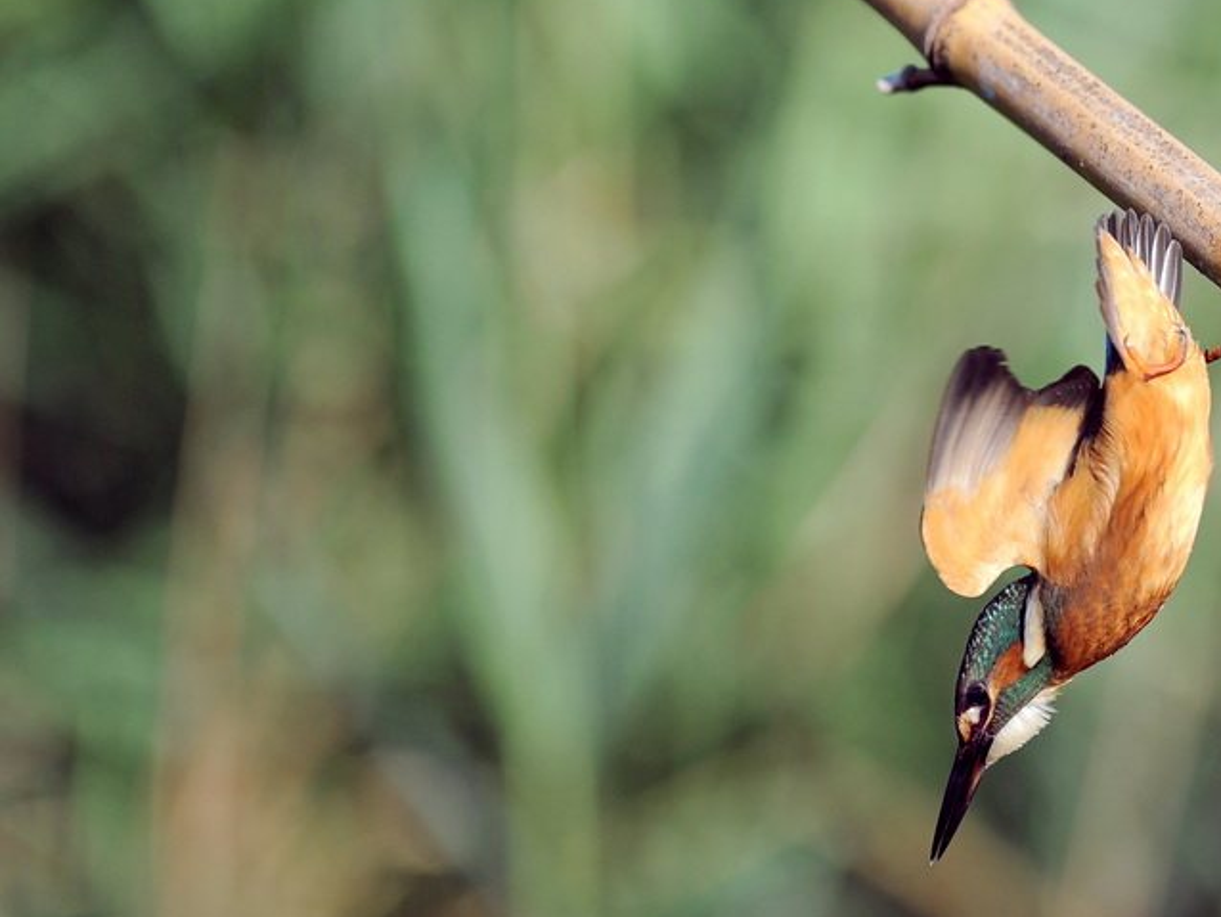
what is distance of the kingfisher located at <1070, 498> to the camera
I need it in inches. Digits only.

12.4

